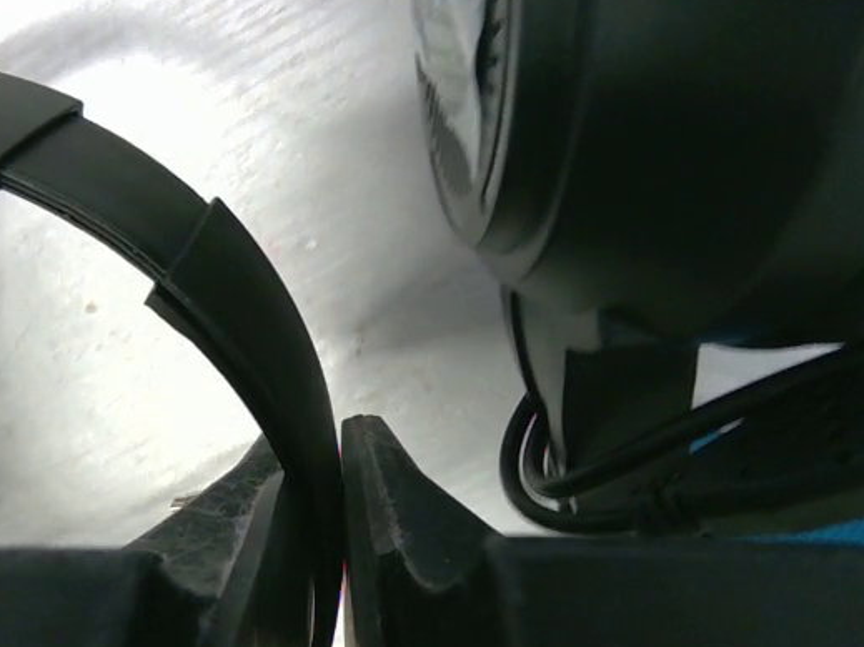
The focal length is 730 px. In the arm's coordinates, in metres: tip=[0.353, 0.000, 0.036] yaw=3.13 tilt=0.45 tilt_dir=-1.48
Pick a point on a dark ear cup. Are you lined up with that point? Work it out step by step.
Dark ear cup: pixel (724, 105)
Spot straight below the gripper: (327, 424)
Gap right in the picture: about 0.036 m
Gap up in the picture: about 0.071 m
Picture right, in the arm's axes = (cos(yaw), sin(yaw)) = (cos(3.13), sin(3.13)) = (-1.000, 0.012)
Picture up, in the arm's axes = (-sin(yaw), cos(yaw)) = (-0.012, -1.000)
Move = gap right * picture right + gap up * picture up = 0.036 * (-1.000, 0.012) + 0.071 * (-0.012, -1.000) = (-0.037, -0.071) m
Goal = tip + move = (0.353, 0.000) + (-0.037, -0.071) = (0.316, -0.071) m
Length of the move = sqrt((-0.037)^2 + (-0.071)^2) = 0.080 m
Lined up (within 0.02 m)? 0.080 >= 0.02, so no
